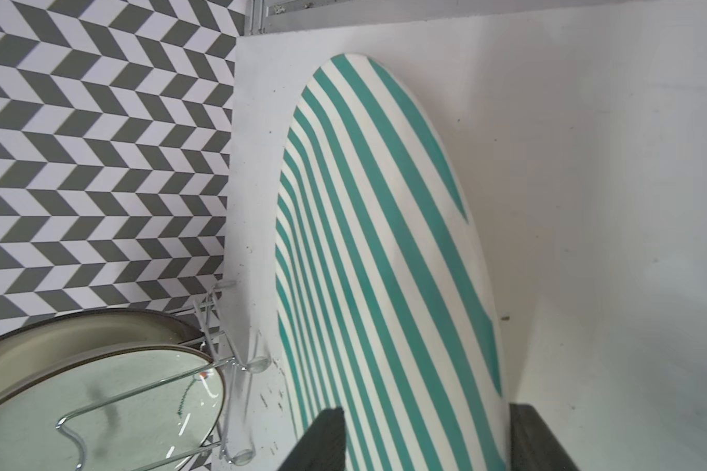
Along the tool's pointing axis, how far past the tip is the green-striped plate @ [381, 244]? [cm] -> 7.8
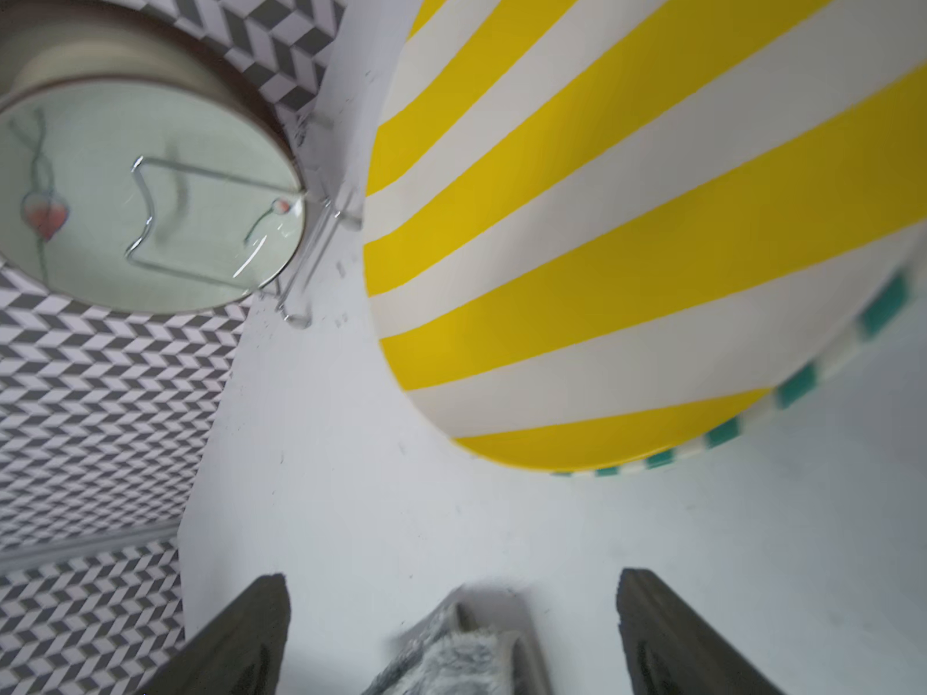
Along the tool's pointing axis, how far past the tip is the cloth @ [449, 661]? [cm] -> 4.1
